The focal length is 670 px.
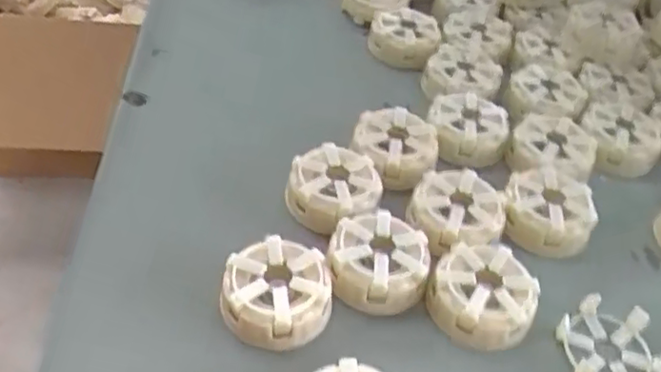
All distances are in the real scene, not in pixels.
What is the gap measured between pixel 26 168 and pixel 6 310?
26.6 cm

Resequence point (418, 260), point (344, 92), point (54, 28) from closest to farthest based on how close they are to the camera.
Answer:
point (418, 260)
point (344, 92)
point (54, 28)

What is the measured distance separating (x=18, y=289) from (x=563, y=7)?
3.255 feet

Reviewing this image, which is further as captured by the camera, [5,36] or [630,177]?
[5,36]

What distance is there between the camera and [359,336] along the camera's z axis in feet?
1.256

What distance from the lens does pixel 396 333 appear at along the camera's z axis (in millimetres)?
386

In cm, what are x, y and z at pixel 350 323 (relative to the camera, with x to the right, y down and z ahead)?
(1.2, 8.0, 39.1)

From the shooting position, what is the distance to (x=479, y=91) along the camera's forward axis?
50.3cm

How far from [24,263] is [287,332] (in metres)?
0.973

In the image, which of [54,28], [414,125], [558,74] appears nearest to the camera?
[414,125]

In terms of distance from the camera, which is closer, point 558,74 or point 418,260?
point 418,260

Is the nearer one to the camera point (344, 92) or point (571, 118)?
point (571, 118)

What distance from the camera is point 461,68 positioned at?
0.517 metres

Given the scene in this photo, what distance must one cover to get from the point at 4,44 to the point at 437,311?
3.068 feet

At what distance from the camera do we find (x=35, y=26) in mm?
1058

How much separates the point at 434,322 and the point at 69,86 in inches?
29.83

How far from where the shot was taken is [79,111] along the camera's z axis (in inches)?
38.37

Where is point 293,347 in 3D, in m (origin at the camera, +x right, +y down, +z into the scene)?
(-0.020, 0.090, 0.371)

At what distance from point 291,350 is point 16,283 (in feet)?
3.140

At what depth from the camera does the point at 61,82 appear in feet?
3.165

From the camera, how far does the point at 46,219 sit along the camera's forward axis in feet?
3.967

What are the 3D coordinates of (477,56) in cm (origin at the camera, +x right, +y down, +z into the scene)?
(11.7, -10.3, 53.1)

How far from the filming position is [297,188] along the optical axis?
1.385 ft
